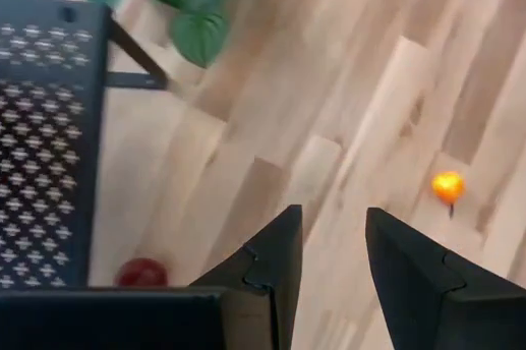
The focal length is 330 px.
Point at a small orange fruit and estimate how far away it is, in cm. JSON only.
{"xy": [449, 181], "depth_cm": 34.1}
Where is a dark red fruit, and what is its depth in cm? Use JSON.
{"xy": [143, 272], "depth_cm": 31.2}
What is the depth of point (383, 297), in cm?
9.1
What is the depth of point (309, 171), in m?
0.357
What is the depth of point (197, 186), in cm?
34.9
